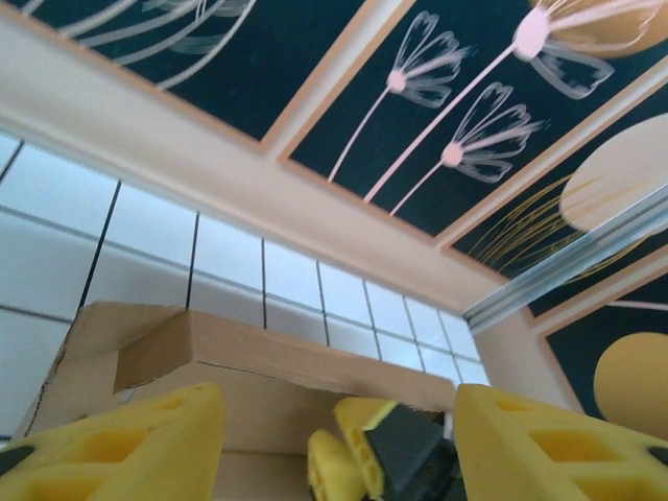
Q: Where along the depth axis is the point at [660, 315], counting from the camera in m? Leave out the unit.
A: 0.674
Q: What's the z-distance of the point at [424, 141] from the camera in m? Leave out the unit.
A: 0.563
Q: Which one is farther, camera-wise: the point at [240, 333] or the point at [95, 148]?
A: point at [95, 148]
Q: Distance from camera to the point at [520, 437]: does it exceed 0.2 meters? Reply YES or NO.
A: NO
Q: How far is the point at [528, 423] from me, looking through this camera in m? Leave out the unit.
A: 0.072
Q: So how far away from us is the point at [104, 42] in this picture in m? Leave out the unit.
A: 0.417
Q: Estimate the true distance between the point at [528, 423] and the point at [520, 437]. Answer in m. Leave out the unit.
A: 0.006
